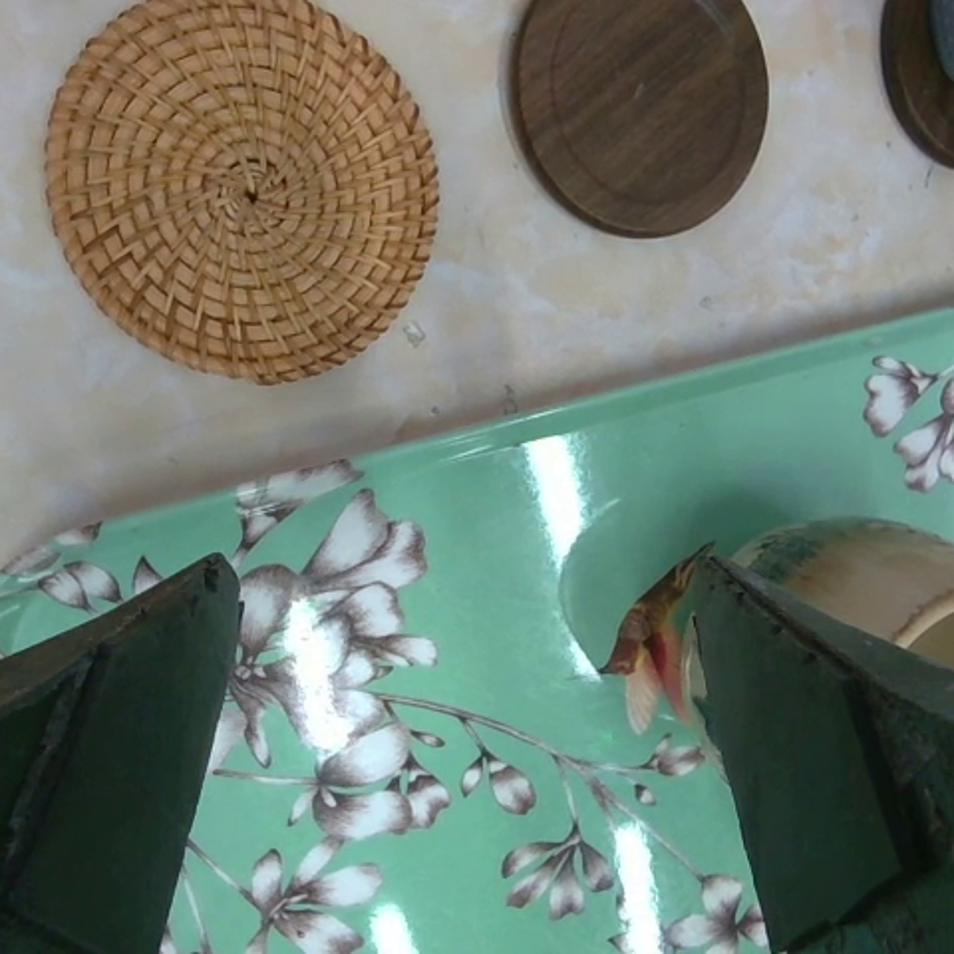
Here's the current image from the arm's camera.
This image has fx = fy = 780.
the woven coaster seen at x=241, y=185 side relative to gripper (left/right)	left
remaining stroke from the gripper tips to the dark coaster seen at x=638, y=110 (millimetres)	166
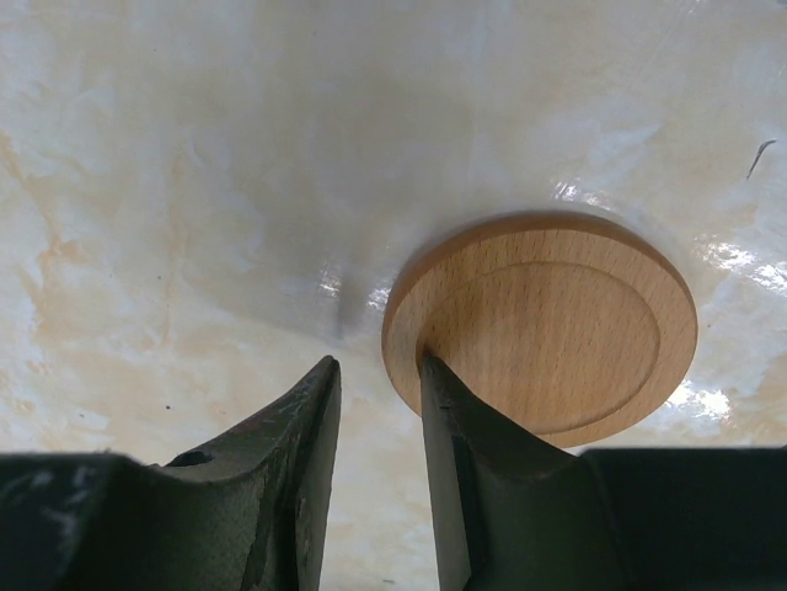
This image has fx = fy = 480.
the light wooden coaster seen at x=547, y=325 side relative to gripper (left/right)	right
